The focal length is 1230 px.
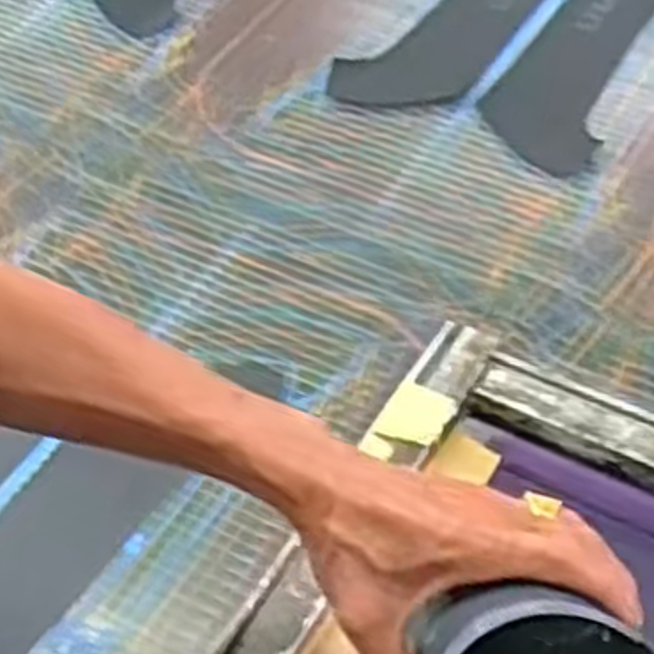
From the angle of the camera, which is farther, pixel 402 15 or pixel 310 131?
pixel 402 15

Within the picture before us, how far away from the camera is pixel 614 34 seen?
1087mm

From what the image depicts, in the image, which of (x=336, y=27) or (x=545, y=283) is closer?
(x=545, y=283)

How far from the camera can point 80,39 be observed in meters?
1.103

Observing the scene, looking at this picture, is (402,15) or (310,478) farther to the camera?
(402,15)

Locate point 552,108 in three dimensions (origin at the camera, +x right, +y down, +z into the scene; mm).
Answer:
(180, -174, 1019)

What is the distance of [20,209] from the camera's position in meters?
0.960

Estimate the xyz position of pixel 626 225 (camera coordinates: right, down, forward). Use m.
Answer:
(0.219, -0.073, 0.927)

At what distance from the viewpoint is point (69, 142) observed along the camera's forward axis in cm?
101.1

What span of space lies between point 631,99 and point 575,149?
0.077 meters

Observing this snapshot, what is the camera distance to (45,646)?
0.696 metres

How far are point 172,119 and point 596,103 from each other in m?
0.343

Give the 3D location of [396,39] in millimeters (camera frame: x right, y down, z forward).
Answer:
(60, -248, 1097)

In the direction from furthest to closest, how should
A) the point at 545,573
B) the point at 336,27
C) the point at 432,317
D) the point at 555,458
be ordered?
the point at 336,27, the point at 432,317, the point at 555,458, the point at 545,573

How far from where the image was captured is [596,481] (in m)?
0.776

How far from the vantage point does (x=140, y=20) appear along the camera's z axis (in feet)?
3.674

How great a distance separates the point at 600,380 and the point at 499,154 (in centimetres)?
24.4

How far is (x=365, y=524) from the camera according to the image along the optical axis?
548mm

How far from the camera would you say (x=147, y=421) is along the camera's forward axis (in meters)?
0.549

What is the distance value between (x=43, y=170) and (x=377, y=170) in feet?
0.876

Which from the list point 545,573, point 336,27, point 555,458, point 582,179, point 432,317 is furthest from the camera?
point 336,27

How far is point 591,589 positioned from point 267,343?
380 millimetres

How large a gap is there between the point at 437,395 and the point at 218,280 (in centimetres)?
20.3
